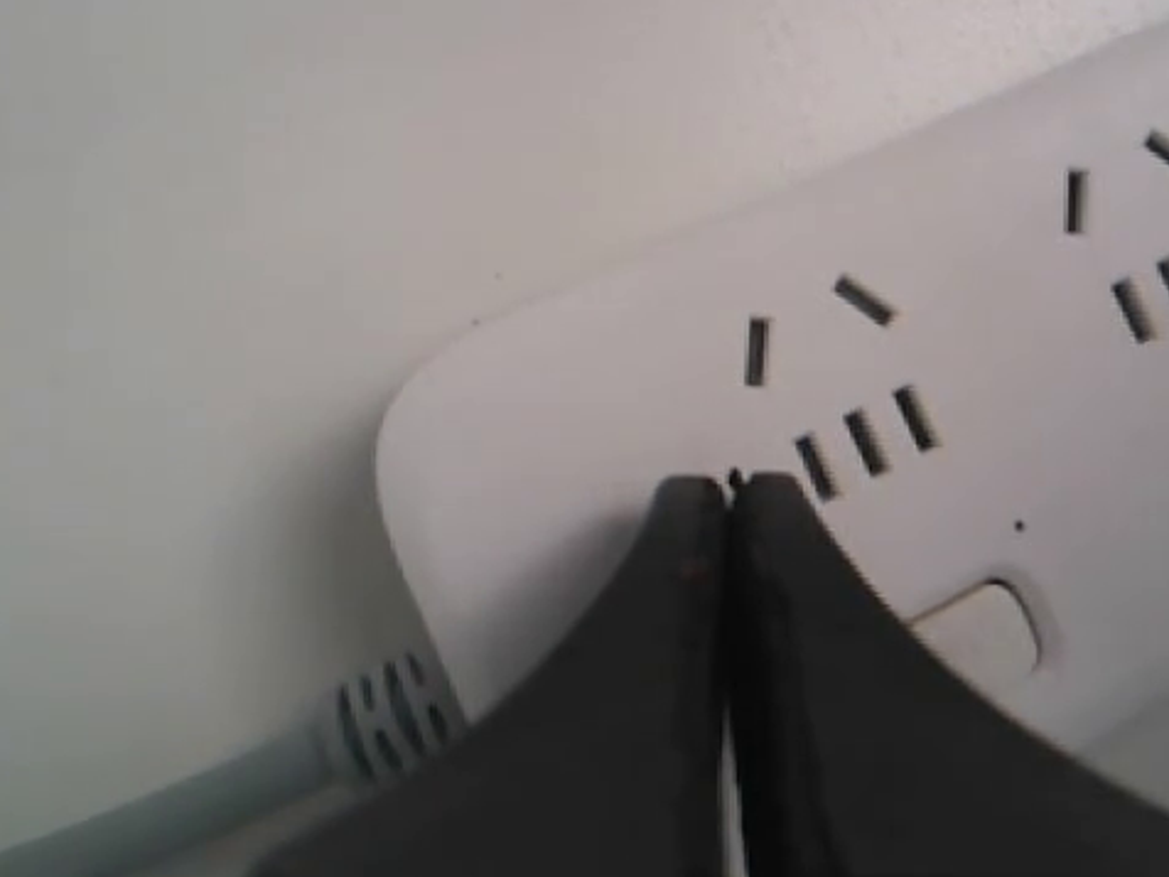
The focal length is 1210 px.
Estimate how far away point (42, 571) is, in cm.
14.5
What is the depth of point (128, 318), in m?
0.149
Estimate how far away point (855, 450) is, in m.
0.134
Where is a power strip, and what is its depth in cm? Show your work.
Pixel: (1015, 335)
Endpoints: (913, 139), (1161, 693)
Size in pixels = sqrt((1161 - 913)**2 + (693 - 139)**2) = 607 px
Actual size ~ 6.9 cm
Depth = focal length * actual size / size in pixels = 1210 * 6.9 / 607 = 13.8 cm
